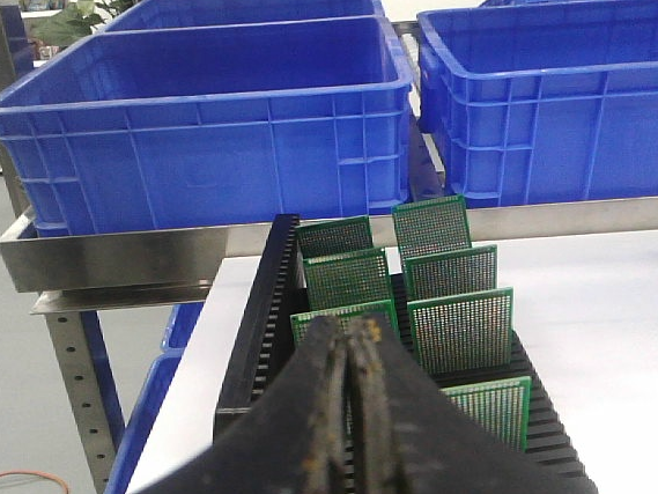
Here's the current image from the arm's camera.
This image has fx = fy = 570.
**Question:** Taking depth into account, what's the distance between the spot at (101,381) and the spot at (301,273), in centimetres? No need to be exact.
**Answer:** About 55 centimetres apart.

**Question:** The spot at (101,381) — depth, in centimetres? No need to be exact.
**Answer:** Roughly 86 centimetres from the viewpoint.

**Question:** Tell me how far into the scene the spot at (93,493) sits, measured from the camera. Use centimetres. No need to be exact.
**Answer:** Close to 136 centimetres.

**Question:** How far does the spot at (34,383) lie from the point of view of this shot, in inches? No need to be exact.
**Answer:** It's 70 inches away.

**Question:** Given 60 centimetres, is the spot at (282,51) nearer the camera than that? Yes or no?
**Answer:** no

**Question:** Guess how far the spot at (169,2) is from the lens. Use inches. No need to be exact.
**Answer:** 43 inches or so.

